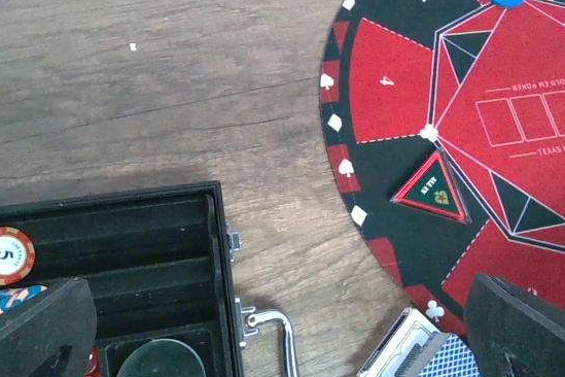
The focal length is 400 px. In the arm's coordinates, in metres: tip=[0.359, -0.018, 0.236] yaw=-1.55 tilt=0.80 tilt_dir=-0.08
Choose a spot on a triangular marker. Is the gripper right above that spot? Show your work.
Triangular marker: at (430, 191)
Going straight down, the gripper lands at: (250, 303)
Gap right in the image ≈ 0.156 m
Gap up in the image ≈ 0.091 m
Image right, in the arm's axes = (cos(yaw), sin(yaw)) = (cos(-1.55), sin(-1.55)) = (0.021, -1.000)
Image up, in the arm's axes = (-sin(yaw), cos(yaw)) = (1.000, 0.021)
Move = gap right × image right + gap up × image up = 0.156 × (0.021, -1.000) + 0.091 × (1.000, 0.021) = (0.094, -0.154) m
Target = tip + move = (0.359, -0.018) + (0.094, -0.154) = (0.453, -0.172) m
Distance to move = √(0.094² + (-0.154)²) = 0.180 m
Lined up (within 0.02 m)? 0.180 ≥ 0.02, so no
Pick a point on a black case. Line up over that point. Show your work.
Black case: at (151, 250)
Going straight down, the gripper lands at: (250, 303)
Gap right in the image ≈ -0.074 m
Gap up in the image ≈ 0.039 m
Image right, in the arm's axes = (cos(yaw), sin(yaw)) = (cos(-1.55), sin(-1.55)) = (0.021, -1.000)
Image up, in the arm's axes = (-sin(yaw), cos(yaw)) = (1.000, 0.021)
Move = gap right × image right + gap up × image up = -0.074 × (0.021, -1.000) + 0.039 × (1.000, 0.021) = (0.037, 0.075) m
Target = tip + move = (0.359, -0.018) + (0.037, 0.075) = (0.396, 0.057) m
Distance to move = √(0.037² + 0.075²) = 0.084 m
Lined up before moving (within 0.02 m)? 0.084 ≥ 0.02, so no
